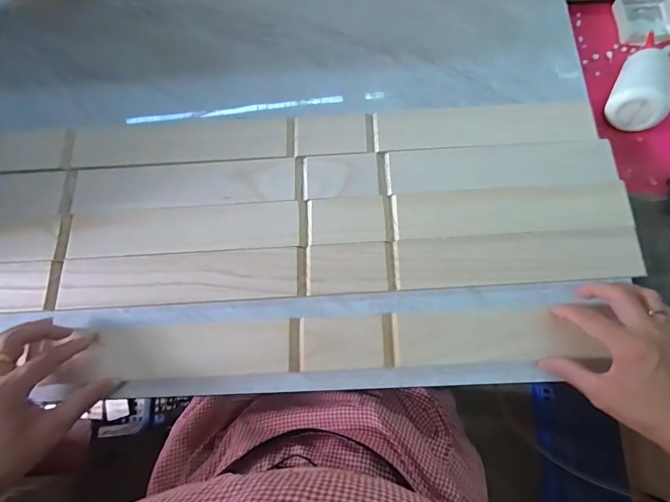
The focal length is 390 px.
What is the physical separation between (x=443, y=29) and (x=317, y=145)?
0.247 meters

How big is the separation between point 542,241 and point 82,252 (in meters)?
0.525

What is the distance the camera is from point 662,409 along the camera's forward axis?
28.9 cm

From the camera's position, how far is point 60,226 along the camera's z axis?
0.488m

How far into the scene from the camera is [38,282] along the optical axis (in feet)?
1.525

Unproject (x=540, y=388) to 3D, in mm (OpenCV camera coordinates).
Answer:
(539, 360, 959)

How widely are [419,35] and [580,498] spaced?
92.2 centimetres

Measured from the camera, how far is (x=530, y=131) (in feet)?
1.519

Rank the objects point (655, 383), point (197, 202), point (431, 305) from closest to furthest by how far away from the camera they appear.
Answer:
point (655, 383), point (431, 305), point (197, 202)

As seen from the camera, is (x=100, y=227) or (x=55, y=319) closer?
(x=55, y=319)

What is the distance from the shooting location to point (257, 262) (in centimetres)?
43.8

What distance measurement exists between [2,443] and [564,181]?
0.617 m

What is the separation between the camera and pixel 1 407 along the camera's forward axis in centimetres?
36.6

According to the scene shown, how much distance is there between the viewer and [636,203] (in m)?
0.438

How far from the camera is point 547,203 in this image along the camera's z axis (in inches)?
17.15

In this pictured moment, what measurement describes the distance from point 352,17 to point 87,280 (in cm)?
48.2

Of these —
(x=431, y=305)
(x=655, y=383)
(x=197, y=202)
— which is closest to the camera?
(x=655, y=383)

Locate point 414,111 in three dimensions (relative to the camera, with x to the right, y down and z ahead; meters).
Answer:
(0.104, -0.179, 0.486)

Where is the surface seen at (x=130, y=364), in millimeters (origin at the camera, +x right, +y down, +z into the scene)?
(-215, 120, 434)

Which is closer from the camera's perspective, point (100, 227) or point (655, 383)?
point (655, 383)

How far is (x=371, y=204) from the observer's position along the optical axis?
17.85 inches

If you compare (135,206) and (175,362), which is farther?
(135,206)

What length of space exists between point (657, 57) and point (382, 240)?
413 mm
